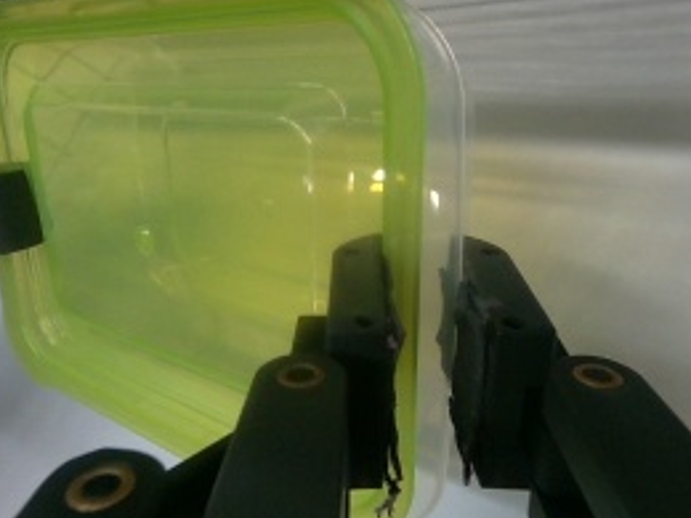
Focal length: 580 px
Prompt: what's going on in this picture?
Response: a black gripper has its two fingers on either side of the edge of a see-through, green-rimmed rectangular container on a pale surface.

Prompt: Find the depth of the surface at (575, 333). Answer in centimetres.
Response: Around 15.1 centimetres.

Prompt: Checking: how far is the surface at (118, 391) from my camera right now, in centimetres?
Response: Around 17.5 centimetres.

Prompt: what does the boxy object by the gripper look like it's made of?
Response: clear and green plastic

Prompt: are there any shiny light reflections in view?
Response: yes, a few bright spots

